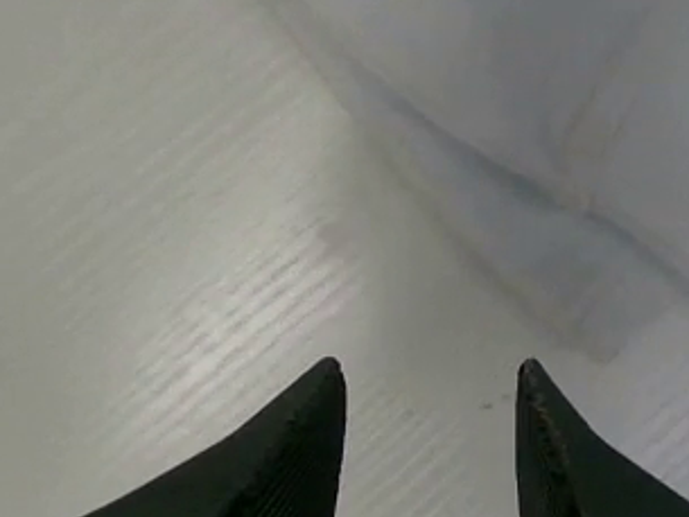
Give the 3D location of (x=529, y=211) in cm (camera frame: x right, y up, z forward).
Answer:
(5.1, 1.3, 24.2)

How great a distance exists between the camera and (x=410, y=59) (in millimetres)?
239

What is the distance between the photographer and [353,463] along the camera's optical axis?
0.851 feet

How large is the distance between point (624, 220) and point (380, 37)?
8.3cm

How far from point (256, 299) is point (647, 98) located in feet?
0.398

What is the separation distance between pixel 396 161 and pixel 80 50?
89mm

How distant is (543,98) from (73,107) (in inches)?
4.99

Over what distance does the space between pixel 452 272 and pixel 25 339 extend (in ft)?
0.400

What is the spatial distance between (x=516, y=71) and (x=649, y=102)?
0.123 feet

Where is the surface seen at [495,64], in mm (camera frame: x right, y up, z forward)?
(41, 52, 236)

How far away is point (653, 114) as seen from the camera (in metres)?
0.234

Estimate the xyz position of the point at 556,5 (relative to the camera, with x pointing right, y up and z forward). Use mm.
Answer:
(57, 67, 232)

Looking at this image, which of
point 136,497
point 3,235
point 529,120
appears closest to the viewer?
point 136,497

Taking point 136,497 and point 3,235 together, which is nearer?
point 136,497

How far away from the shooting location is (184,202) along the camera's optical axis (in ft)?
0.825

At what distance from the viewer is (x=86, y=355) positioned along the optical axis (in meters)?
0.262

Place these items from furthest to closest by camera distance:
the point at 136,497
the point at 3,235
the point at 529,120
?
the point at 3,235, the point at 529,120, the point at 136,497

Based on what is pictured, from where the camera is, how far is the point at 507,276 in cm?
24.6

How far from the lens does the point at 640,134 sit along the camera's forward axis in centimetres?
23.5

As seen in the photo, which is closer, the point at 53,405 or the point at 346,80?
the point at 346,80

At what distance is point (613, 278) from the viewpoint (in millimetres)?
243

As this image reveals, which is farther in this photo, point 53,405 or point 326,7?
point 53,405

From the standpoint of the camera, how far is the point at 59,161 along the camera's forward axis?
0.253m
